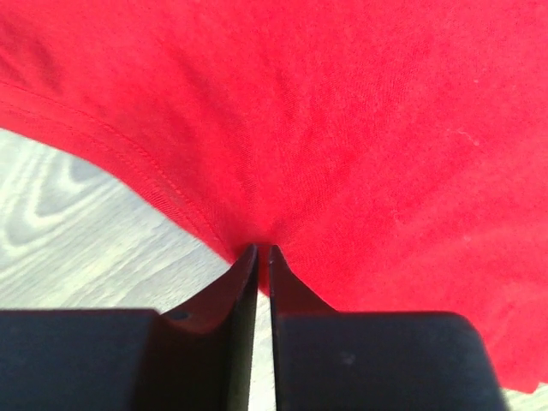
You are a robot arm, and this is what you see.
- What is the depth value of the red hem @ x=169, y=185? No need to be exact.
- 0.15 m.
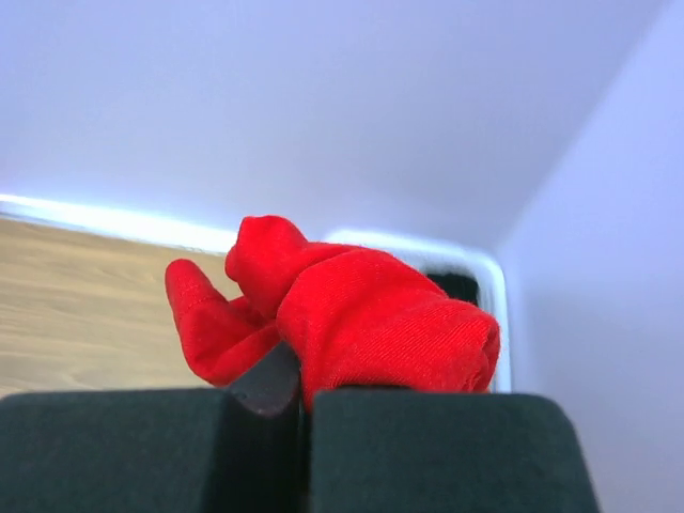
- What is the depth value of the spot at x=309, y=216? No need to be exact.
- 0.65 m.
